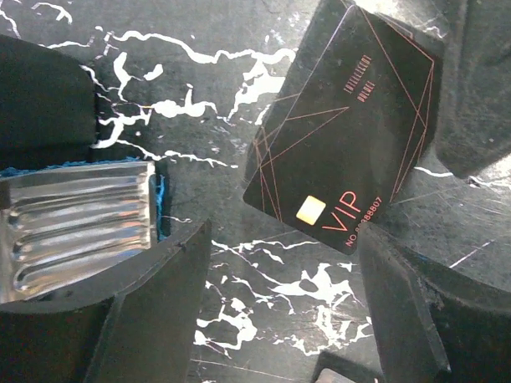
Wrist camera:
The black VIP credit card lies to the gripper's right.
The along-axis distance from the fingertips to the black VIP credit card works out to 3cm.
